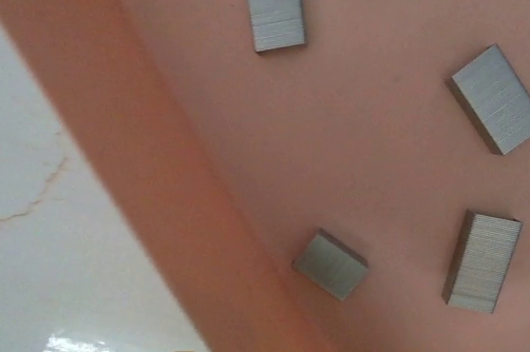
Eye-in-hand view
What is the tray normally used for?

It is used for holding or carrying small items.

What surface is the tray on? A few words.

a shiny white surface with a brownish vein

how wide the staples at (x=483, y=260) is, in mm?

Approximately 14 mm

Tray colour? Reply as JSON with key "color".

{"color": "orange"}

